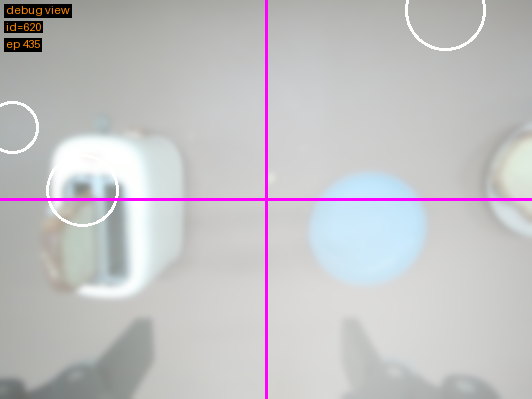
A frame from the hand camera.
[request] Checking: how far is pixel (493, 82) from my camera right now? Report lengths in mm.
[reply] Approx. 524 mm.
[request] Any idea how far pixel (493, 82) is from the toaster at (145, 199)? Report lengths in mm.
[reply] Approx. 573 mm.
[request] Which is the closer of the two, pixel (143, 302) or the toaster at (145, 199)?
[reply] The toaster at (145, 199).
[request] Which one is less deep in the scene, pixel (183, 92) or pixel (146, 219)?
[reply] Pixel (146, 219).
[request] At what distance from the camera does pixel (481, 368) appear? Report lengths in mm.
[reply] Approx. 617 mm.
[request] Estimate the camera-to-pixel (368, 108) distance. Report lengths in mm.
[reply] Approx. 538 mm.
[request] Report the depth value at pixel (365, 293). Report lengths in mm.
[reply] Approx. 598 mm.
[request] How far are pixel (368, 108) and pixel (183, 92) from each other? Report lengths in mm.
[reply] Approx. 312 mm.
